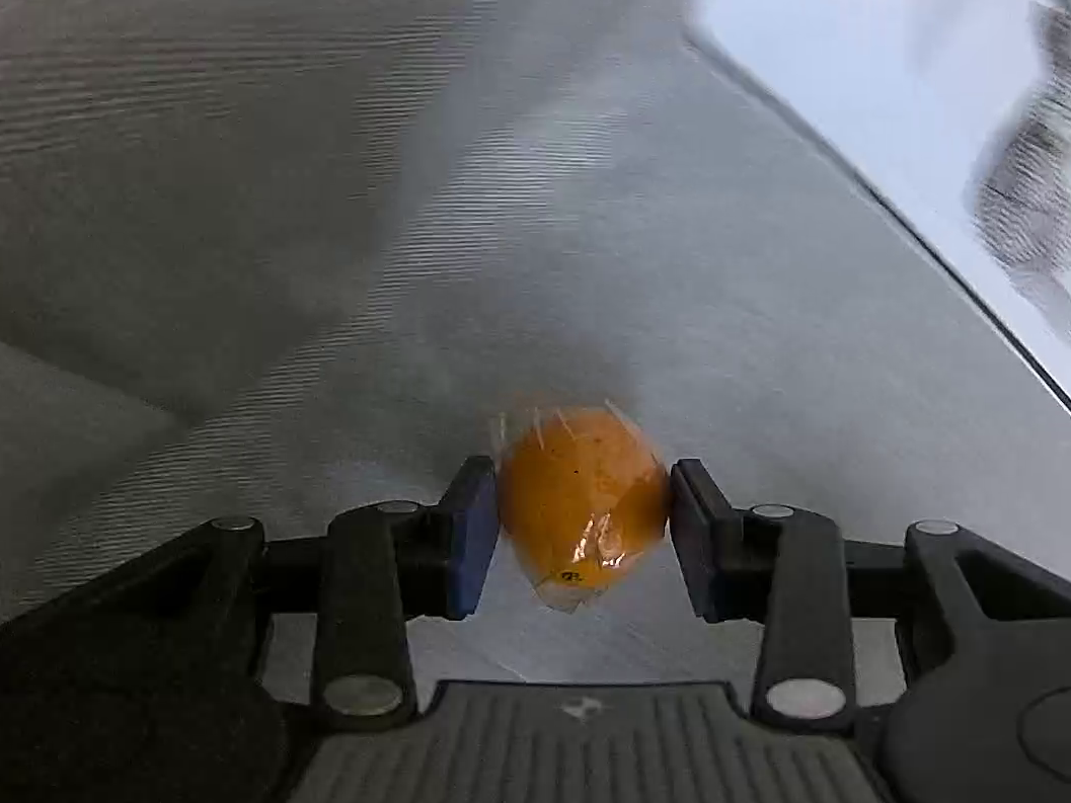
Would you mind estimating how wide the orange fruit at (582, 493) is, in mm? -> 34 millimeters
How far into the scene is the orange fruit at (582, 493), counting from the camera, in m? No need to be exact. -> 0.14 meters
